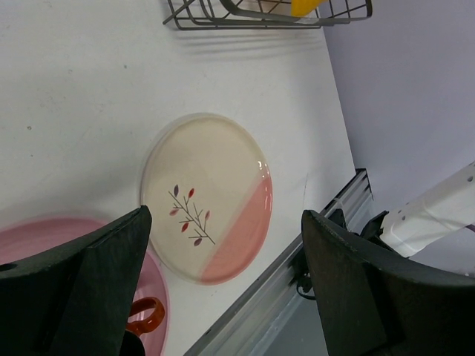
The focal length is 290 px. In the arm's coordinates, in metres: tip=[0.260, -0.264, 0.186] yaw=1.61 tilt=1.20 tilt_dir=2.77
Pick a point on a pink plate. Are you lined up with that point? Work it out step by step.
Pink plate: pixel (27, 239)
Where the gripper would land if lowered straight down: (95, 215)
Offset right in the image ≈ -0.054 m
Offset up in the image ≈ -0.020 m
Image right, in the arm's axes = (cos(yaw), sin(yaw)) = (cos(1.61), sin(1.61)) = (-0.039, 0.999)
Image up, in the arm's axes = (-sin(yaw), cos(yaw)) = (-0.999, -0.039)
Move = offset right × image right + offset up × image up = -0.054 × (-0.039, 0.999) + (-0.020) × (-0.999, -0.039) = (0.022, -0.053) m
Target = tip + move = (0.260, -0.264) + (0.022, -0.053) = (0.282, -0.317) m
Length of the move = √(0.022² + (-0.053)²) = 0.057 m
Lined up (within 0.02 m)? 0.057 ≥ 0.02, so no
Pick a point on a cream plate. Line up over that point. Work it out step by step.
Cream plate: pixel (206, 185)
Where the gripper would land if lowered straight down: (95, 215)
Offset right in the image ≈ 0.128 m
Offset up in the image ≈ 0.041 m
Image right, in the arm's axes = (cos(yaw), sin(yaw)) = (cos(1.61), sin(1.61)) = (-0.039, 0.999)
Image up, in the arm's axes = (-sin(yaw), cos(yaw)) = (-0.999, -0.039)
Move = offset right × image right + offset up × image up = 0.128 × (-0.039, 0.999) + 0.041 × (-0.999, -0.039) = (-0.046, 0.126) m
Target = tip + move = (0.260, -0.264) + (-0.046, 0.126) = (0.214, -0.138) m
Length of the move = √((-0.046)² + 0.126²) = 0.134 m
Lined up to begin with (within 0.02 m)? 0.134 ≥ 0.02, so no
